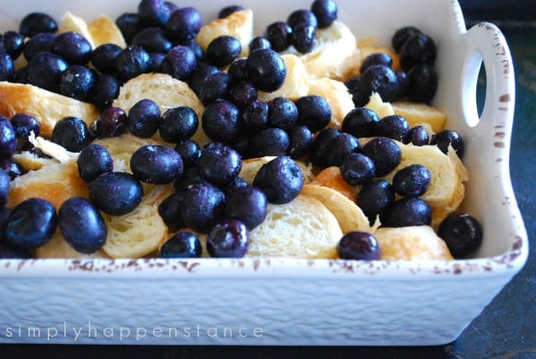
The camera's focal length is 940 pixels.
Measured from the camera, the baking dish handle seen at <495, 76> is 319 millimeters away.
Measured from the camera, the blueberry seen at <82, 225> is 288 millimeters away.
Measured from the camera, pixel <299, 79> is 347 millimeters away.
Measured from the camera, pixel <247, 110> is 331 millimeters away.
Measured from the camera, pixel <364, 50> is 392 millimeters away.
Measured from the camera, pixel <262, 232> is 297 millimeters away.
